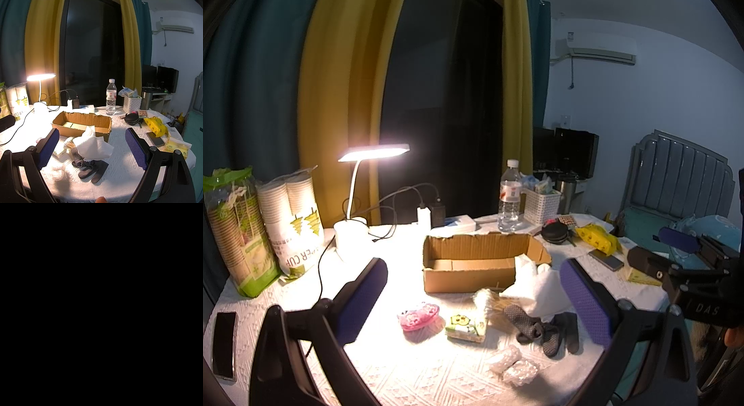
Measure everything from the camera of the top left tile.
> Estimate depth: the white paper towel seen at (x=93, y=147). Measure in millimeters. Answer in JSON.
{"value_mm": 261}
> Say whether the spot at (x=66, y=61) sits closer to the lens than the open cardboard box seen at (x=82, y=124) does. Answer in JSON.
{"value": false}
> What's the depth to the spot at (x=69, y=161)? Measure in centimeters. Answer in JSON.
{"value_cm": 28.0}
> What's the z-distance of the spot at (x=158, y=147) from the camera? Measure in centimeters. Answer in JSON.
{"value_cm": 33.7}
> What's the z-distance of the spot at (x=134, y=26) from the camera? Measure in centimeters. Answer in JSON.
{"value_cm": 87.5}
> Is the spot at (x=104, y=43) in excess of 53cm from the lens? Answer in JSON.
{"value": true}
